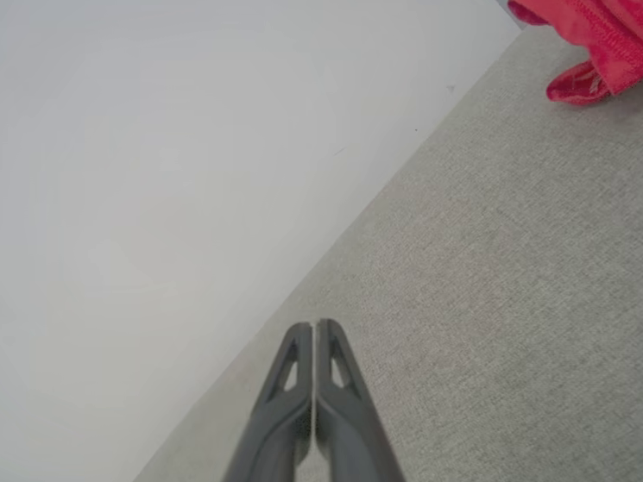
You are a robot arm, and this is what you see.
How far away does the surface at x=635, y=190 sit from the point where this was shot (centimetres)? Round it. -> 19 cm.
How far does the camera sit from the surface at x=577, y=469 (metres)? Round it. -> 0.15 m.
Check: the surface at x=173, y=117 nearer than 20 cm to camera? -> Nope.
